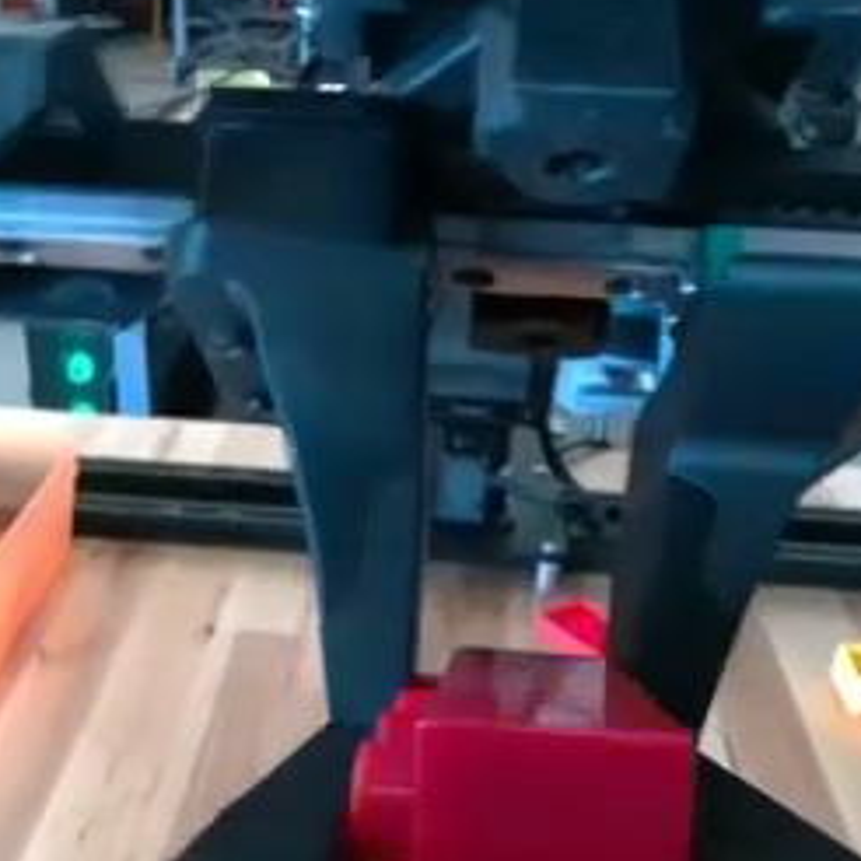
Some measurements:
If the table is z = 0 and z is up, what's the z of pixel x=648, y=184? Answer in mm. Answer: 317
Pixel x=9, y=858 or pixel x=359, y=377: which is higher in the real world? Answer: pixel x=359, y=377
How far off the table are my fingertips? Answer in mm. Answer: 273
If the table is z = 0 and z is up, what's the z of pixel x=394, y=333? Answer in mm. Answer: 297
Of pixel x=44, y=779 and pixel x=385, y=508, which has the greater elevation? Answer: pixel x=385, y=508
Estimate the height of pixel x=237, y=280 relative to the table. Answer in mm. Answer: 301
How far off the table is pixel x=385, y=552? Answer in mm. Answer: 270
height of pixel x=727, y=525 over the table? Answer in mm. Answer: 273
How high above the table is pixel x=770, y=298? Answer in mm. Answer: 305
